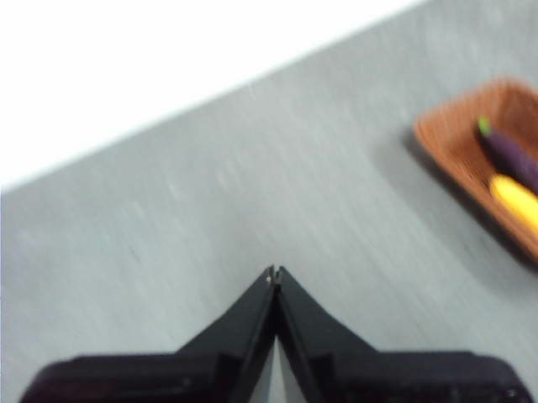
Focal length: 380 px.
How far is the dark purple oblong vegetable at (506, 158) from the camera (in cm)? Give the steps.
Actual size ≈ 4.2 cm
Edges: (498, 169), (517, 145)
Size in pixels = √((517 - 498)² + (169 - 145)²) = 31 px
Depth = focal length × actual size / size in pixels = 380 × 4.2 / 31 = 51.5 cm
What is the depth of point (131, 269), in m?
0.579
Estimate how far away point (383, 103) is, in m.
0.709
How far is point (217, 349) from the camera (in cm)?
7.9
